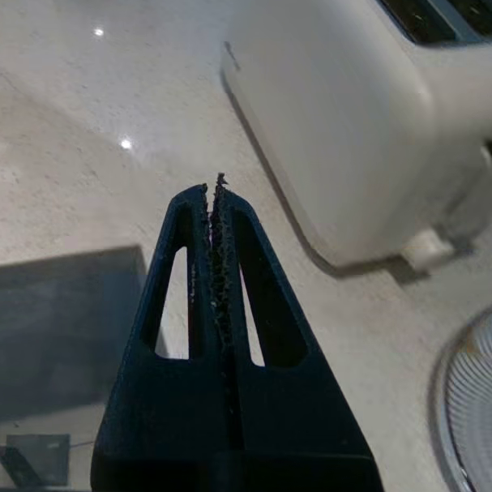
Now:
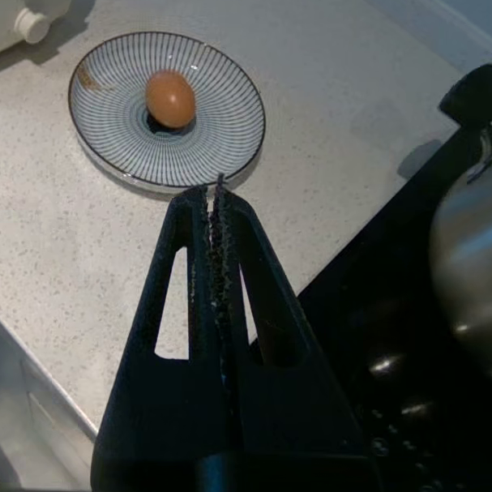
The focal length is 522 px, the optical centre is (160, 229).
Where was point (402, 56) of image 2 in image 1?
out of view
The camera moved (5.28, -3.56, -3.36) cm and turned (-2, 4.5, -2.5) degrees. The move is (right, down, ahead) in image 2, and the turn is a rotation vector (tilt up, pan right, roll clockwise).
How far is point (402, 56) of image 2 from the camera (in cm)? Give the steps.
Same point in image 1: out of view, so can't triangulate
Depth by eye ~ 62.3 cm
